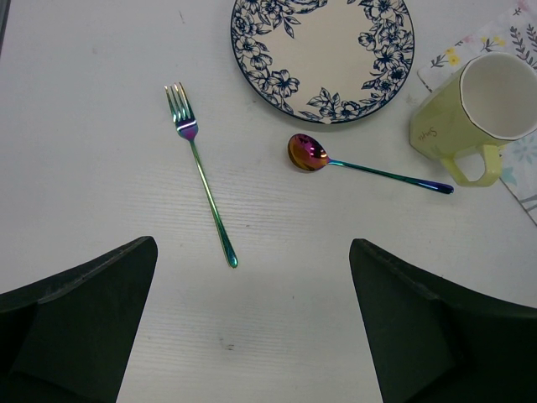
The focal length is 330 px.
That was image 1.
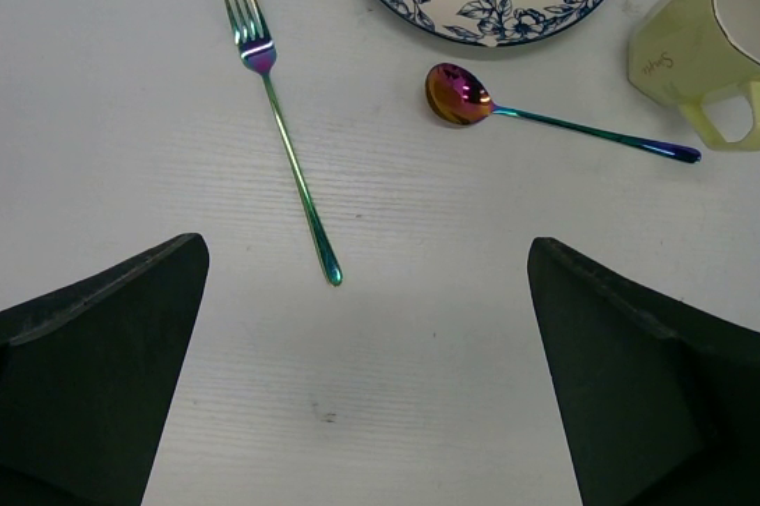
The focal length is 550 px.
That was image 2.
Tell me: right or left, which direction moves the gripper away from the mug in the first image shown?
left
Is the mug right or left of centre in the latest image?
right
